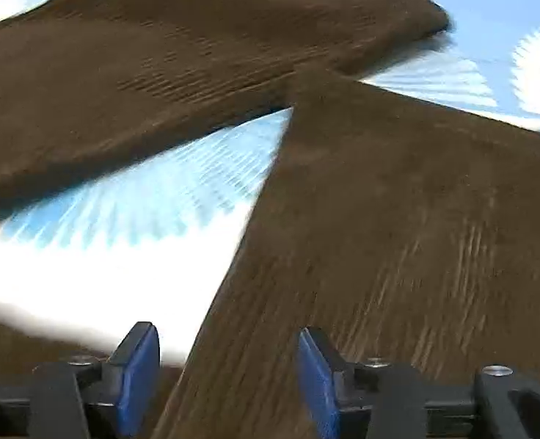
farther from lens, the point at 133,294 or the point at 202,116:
the point at 202,116
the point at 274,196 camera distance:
321 mm
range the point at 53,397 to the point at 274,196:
247 mm
